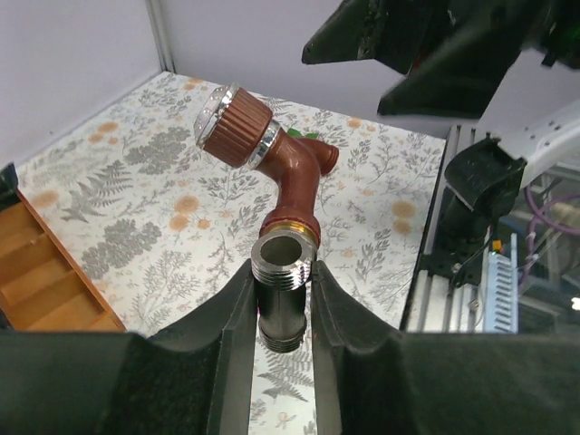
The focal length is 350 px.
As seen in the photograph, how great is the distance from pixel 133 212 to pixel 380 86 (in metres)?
0.552

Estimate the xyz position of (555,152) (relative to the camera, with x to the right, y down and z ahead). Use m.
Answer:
(0.325, -0.086, 0.429)

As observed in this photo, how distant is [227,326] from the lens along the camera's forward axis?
3.15 inches

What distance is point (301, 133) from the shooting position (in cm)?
72.1

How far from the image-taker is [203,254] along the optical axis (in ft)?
1.671

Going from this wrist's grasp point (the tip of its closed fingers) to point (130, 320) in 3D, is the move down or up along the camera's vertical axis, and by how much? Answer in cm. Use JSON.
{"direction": "down", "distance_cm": 10.4}

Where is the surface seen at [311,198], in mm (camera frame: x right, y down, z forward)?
(9, -12, 168)

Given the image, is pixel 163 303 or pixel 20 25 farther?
pixel 20 25

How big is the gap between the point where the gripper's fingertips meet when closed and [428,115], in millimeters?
148

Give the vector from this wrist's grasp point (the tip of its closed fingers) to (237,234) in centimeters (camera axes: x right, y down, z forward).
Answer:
(-7.8, -0.1, 38.6)

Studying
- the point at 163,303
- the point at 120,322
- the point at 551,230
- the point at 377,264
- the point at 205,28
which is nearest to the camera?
the point at 120,322

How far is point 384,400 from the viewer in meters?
0.044

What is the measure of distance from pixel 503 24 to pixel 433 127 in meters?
0.602

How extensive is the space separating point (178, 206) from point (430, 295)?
0.403 metres

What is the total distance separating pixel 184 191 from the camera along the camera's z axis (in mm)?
595

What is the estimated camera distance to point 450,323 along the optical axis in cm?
44.4

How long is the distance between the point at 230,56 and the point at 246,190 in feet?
1.420

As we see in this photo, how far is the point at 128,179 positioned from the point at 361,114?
0.515 metres

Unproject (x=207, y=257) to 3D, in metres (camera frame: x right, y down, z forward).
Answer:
(-0.122, 0.051, 0.505)

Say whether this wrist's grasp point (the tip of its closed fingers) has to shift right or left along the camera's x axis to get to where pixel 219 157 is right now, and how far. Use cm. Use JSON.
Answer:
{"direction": "left", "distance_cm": 3.3}

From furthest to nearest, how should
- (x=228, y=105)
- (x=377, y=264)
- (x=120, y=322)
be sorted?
(x=377, y=264), (x=120, y=322), (x=228, y=105)

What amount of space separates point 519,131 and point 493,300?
22.2 cm

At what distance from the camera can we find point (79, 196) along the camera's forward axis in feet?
1.911

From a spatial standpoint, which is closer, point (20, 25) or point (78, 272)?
point (78, 272)

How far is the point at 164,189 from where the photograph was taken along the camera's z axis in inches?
23.52

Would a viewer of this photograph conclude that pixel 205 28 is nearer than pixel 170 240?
No

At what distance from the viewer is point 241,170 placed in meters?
0.636
